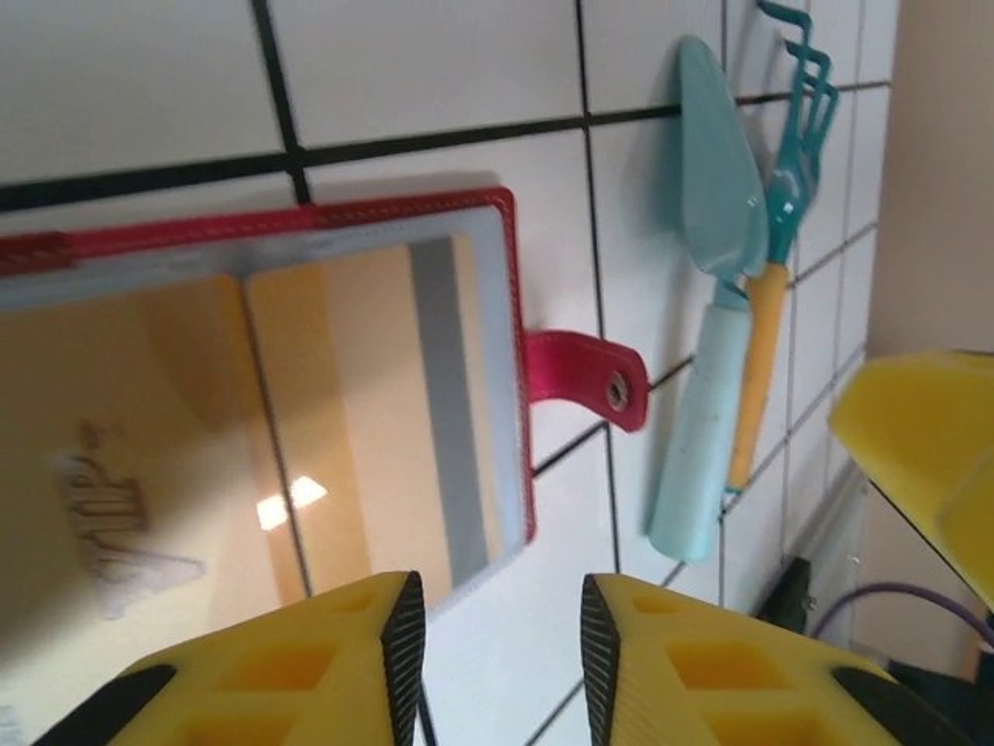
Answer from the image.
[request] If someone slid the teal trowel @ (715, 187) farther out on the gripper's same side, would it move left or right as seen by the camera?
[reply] Right
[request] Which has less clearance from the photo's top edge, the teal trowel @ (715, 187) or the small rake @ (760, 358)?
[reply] The teal trowel
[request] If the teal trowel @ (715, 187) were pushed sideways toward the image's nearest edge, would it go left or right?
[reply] Right
